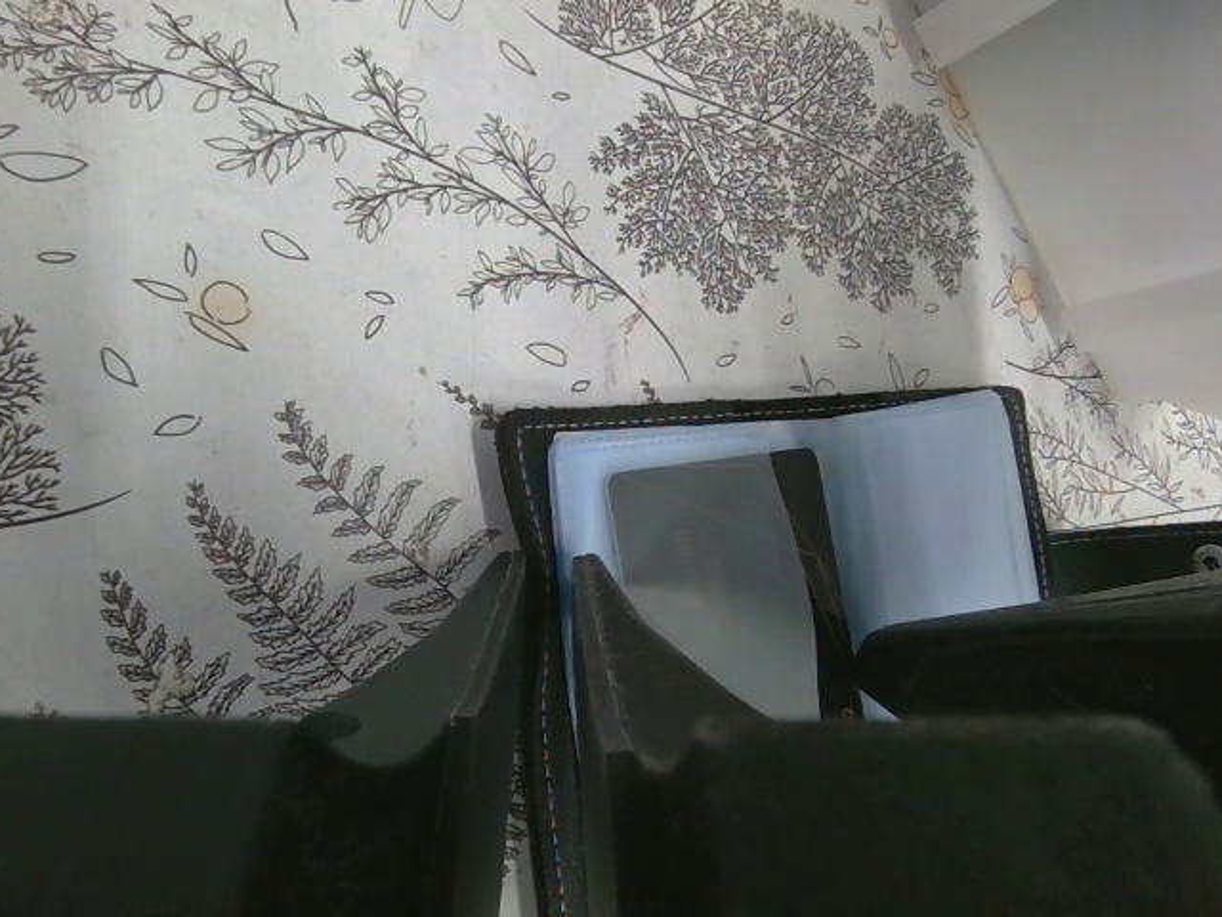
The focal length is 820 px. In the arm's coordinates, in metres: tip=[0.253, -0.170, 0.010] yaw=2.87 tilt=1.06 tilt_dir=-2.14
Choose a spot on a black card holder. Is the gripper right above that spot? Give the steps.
Black card holder: at (1077, 554)
Spot straight below the gripper: (545, 570)
Error right in the image ~ 0.158 m
Error up in the image ~ 0.003 m
Image right, in the arm's axes = (cos(yaw), sin(yaw)) = (cos(2.87), sin(2.87)) = (-0.963, 0.268)
Image up, in the arm's axes = (-sin(yaw), cos(yaw)) = (-0.268, -0.963)
Move = error right * image right + error up * image up = 0.158 * (-0.963, 0.268) + 0.003 * (-0.268, -0.963) = (-0.153, 0.039) m
Goal = tip + move = (0.253, -0.170) + (-0.153, 0.039) = (0.100, -0.131) m
Distance to move = sqrt((-0.153)**2 + 0.039**2) = 0.158 m
Lined up (within 0.02 m)? 0.158 >= 0.02, so no
